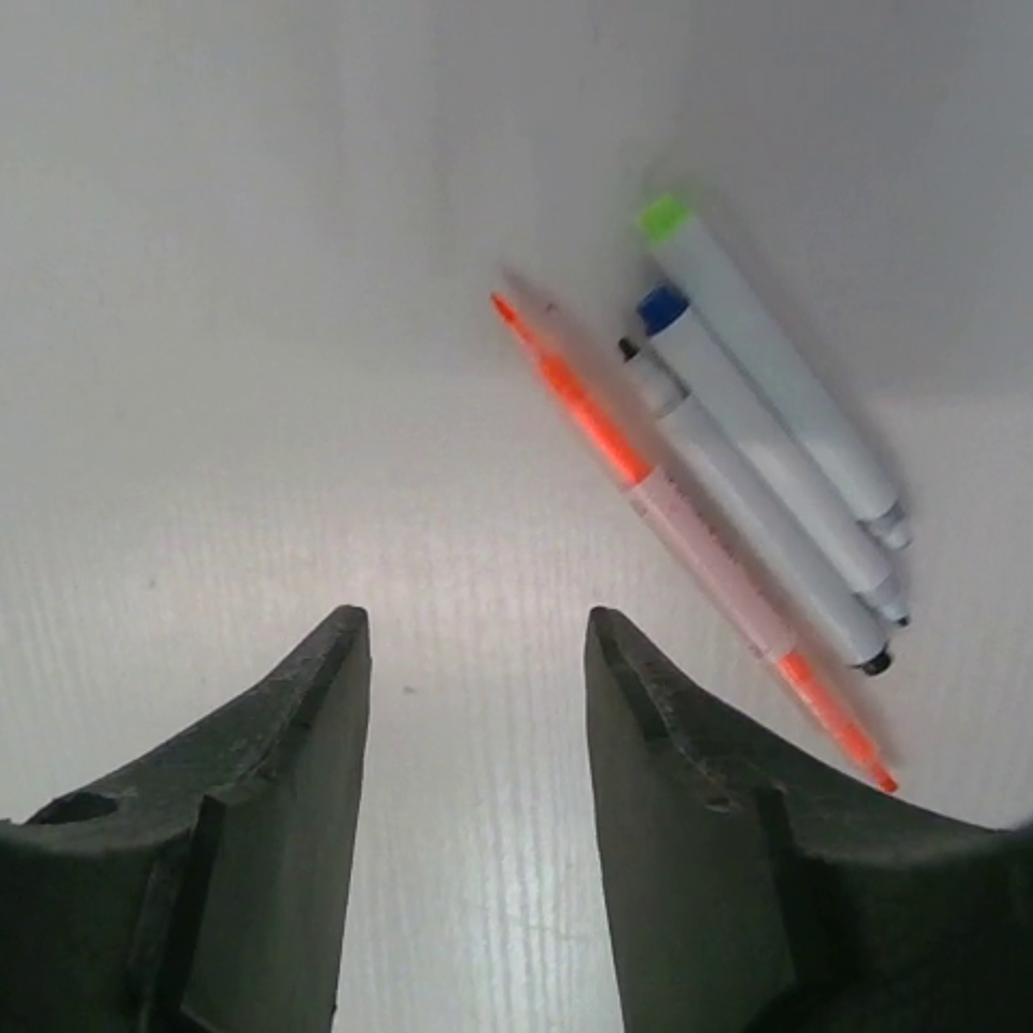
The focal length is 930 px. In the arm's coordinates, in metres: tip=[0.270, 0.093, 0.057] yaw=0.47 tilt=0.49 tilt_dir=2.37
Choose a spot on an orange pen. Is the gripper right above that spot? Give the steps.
Orange pen: pixel (653, 493)
Spot straight below the gripper: (519, 500)
Error right in the image ≈ 0.026 m
Error up in the image ≈ 0.003 m
Image right, in the arm's axes = (cos(yaw), sin(yaw)) = (cos(0.47), sin(0.47)) = (0.892, 0.453)
Image up, in the arm's axes = (-sin(yaw), cos(yaw)) = (-0.453, 0.892)
Move = error right · image right + error up · image up = 0.026 · (0.892, 0.453) + 0.003 · (-0.453, 0.892) = (0.022, 0.014) m
Target = tip + move = (0.270, 0.093) + (0.022, 0.014) = (0.292, 0.107) m
Length of the move = √(0.022² + 0.014²) = 0.026 m
Lined up (within 0.02 m)? 0.026 ≥ 0.02, so no
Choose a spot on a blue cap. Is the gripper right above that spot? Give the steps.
Blue cap: pixel (659, 310)
Spot straight below the gripper: (519, 500)
Error right in the image ≈ 0.025 m
Error up in the image ≈ 0.041 m
Image right, in the arm's axes = (cos(yaw), sin(yaw)) = (cos(0.47), sin(0.47)) = (0.892, 0.453)
Image up, in the arm's axes = (-sin(yaw), cos(yaw)) = (-0.453, 0.892)
Move = error right · image right + error up · image up = 0.025 · (0.892, 0.453) + 0.041 · (-0.453, 0.892) = (0.004, 0.048) m
Target = tip + move = (0.270, 0.093) + (0.004, 0.048) = (0.274, 0.141) m
Length of the move = √(0.004² + 0.048²) = 0.048 m
Lined up (within 0.02 m)? 0.048 ≥ 0.02, so no
